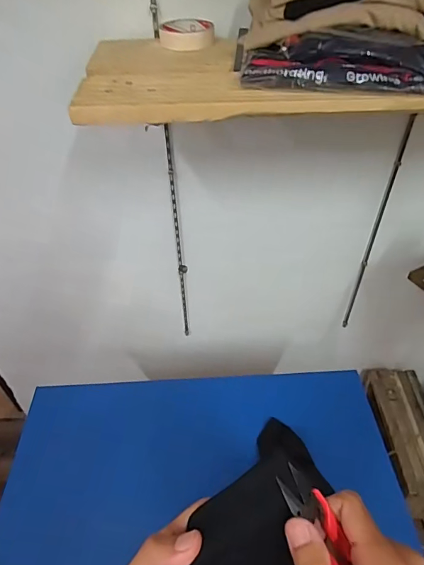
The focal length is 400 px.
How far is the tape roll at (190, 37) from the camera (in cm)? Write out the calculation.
Opposite edges: (159, 34), (214, 34)
Actual span ≈ 8.6 cm
Apparent span = 214 − 159 = 55 px
Depth = focal length × actual span ÷ apparent span = 400 × 8.6 ÷ 55 = 62.5 cm
